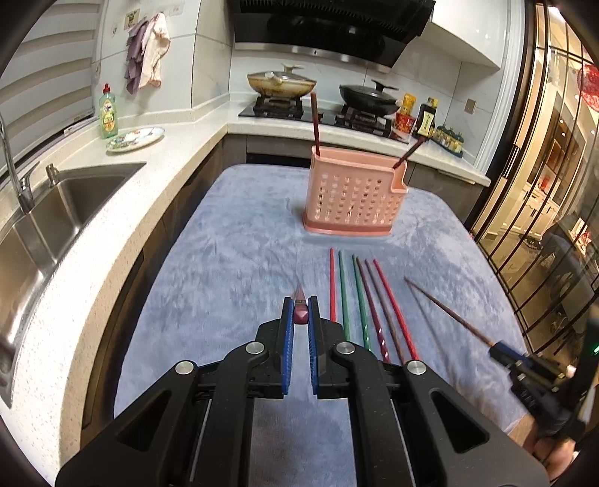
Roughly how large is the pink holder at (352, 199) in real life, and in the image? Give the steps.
Actual size: about 16.1 cm
Edge pixels: (351, 235), (362, 151)
Size in the image = sqrt((362 - 351)^2 + (235 - 151)^2) = 85 px
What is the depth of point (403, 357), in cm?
26.0
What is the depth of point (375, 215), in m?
0.42
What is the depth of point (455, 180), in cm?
92.5
